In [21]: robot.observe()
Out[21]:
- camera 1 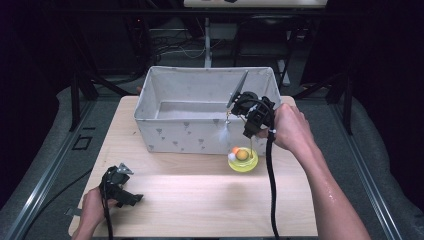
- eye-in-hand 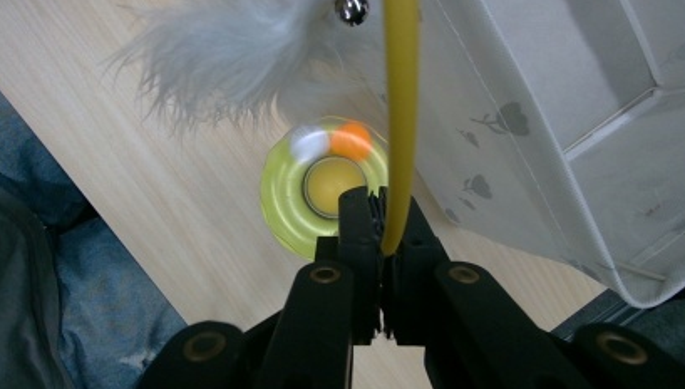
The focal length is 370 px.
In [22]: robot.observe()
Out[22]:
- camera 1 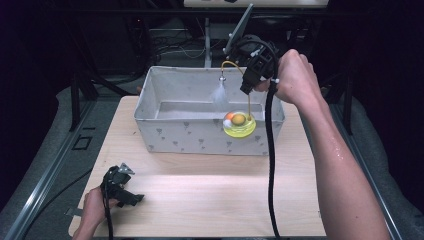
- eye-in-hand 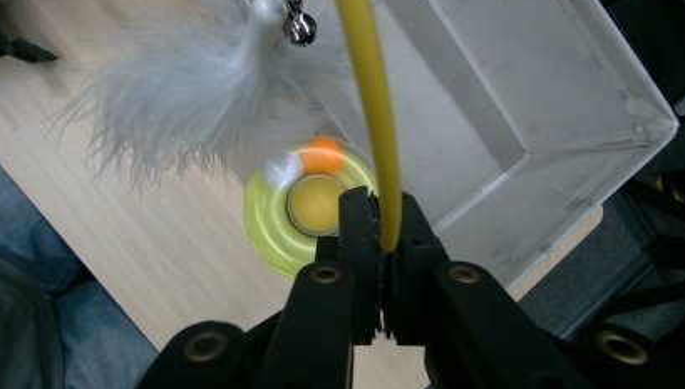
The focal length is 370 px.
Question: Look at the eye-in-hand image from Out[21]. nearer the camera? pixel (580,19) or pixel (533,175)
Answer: Pixel (533,175) is nearer the lens.

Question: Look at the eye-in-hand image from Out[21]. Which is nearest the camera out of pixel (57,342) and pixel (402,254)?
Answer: That's pixel (402,254).

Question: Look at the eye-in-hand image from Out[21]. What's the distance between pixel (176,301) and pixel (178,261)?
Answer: It's about 3.9 cm.

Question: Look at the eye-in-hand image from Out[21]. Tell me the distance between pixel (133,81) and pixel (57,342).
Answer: approx 25.7 cm

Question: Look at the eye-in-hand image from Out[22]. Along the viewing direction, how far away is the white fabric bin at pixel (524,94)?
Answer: Approximately 46.8 cm.

